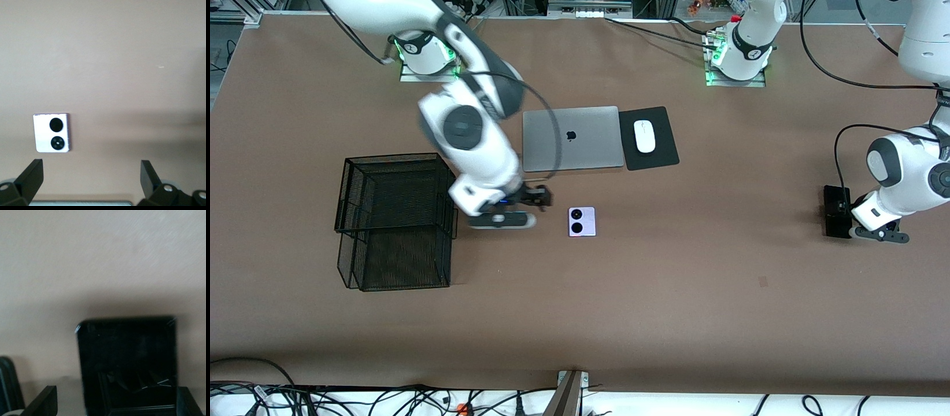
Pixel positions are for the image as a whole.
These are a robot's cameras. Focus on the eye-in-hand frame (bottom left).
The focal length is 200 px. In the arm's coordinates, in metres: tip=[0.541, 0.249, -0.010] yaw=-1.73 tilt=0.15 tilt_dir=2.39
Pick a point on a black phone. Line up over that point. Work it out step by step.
Black phone: pixel (128, 364)
Spot straight below the gripper: (117, 391)
Error right in the image ≈ 0.011 m
Error up in the image ≈ 0.030 m
Image right, in the arm's axes = (cos(yaw), sin(yaw)) = (cos(-1.73), sin(-1.73)) = (-0.159, -0.987)
Image up, in the arm's axes = (-sin(yaw), cos(yaw)) = (0.987, -0.159)
Move = error right · image right + error up · image up = 0.011 · (-0.159, -0.987) + 0.030 · (0.987, -0.159) = (0.028, -0.016) m
Target = tip + move = (0.541, 0.249) + (0.028, -0.016) = (0.569, 0.233) m
Distance to move = √(0.028² + (-0.016)²) = 0.032 m
Lined up before the move (within 0.02 m)? 0.032 ≥ 0.02, so no
